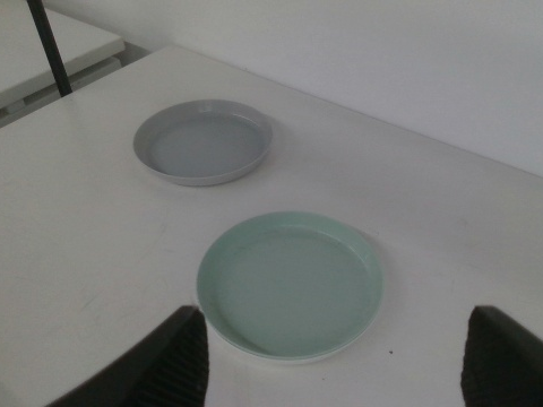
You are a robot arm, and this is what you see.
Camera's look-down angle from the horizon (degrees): 42
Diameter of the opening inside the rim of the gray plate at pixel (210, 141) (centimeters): 17.3
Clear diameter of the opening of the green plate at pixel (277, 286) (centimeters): 17.6
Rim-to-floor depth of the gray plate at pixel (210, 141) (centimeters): 1.7
